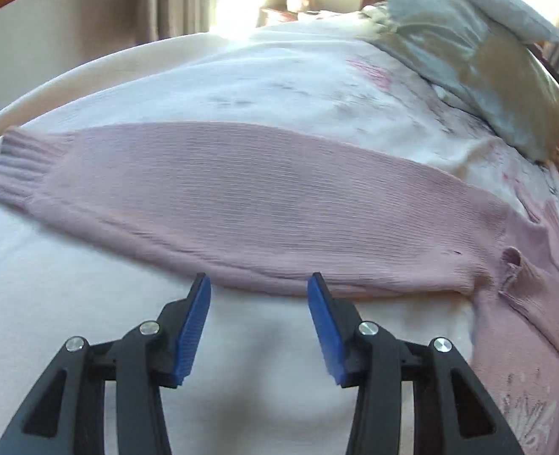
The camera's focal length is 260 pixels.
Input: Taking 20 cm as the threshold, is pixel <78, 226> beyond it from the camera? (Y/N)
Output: N
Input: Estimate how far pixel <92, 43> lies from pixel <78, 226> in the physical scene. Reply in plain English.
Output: The distance from pixel <78, 226> to pixel <92, 43> is 84.8 cm.
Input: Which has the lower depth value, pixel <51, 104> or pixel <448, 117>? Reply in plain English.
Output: Of pixel <51, 104> and pixel <448, 117>, the lower depth value goes to pixel <51, 104>.
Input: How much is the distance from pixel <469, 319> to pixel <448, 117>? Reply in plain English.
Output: From pixel <469, 319> to pixel <448, 117> it is 45.0 cm.
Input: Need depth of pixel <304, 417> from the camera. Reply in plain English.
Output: In this image, the depth of pixel <304, 417> is roughly 11.1 cm.
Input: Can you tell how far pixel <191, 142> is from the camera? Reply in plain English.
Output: The camera depth at pixel <191, 142> is 17.6 cm.
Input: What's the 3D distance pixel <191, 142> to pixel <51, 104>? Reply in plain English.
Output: From pixel <191, 142> to pixel <51, 104> it is 17.6 cm.
